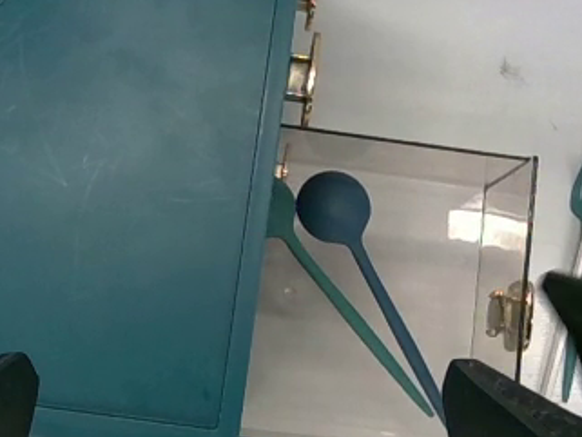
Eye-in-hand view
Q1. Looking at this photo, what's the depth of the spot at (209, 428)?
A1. About 24.5 centimeters from the camera.

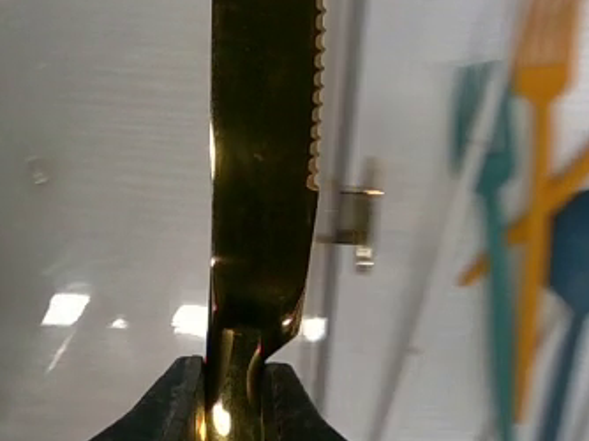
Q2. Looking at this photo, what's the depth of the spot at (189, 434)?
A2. About 10.8 centimeters from the camera.

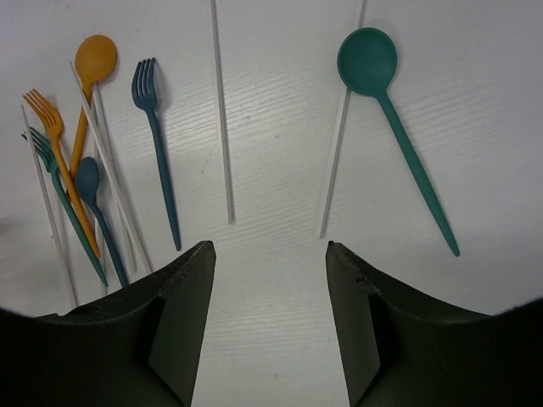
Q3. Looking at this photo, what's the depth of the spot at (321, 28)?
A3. About 25.3 centimeters from the camera.

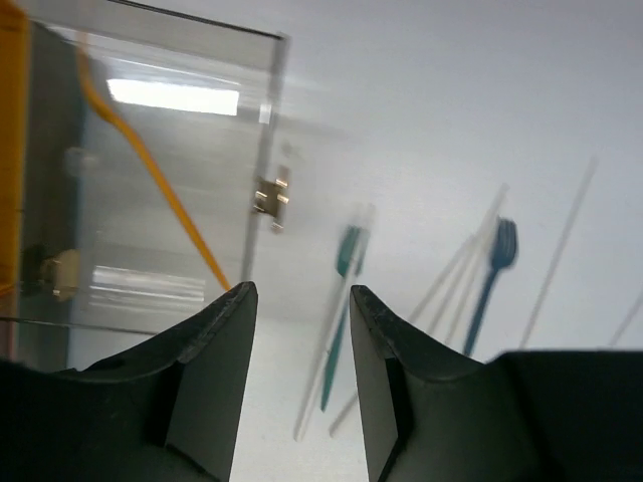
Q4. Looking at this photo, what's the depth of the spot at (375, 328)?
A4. About 9.8 centimeters from the camera.

